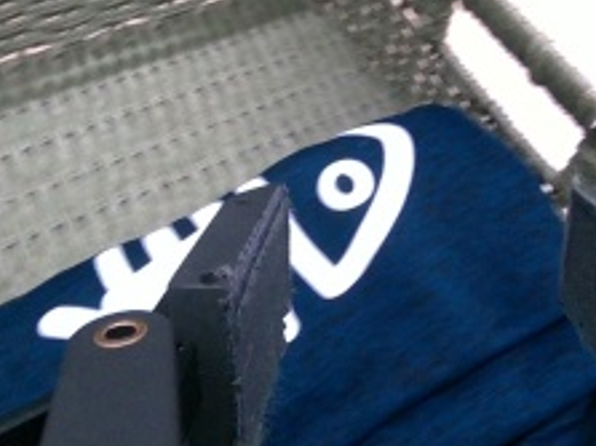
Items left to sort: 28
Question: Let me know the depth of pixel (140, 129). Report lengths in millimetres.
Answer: ~320 millimetres

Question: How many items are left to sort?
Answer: There are 28 items left to sort.

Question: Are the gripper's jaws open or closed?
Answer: Open, with a gap between

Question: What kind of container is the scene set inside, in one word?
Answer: Basket

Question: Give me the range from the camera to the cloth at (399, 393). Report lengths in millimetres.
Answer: ~194 millimetres

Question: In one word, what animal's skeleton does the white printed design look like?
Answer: Fish

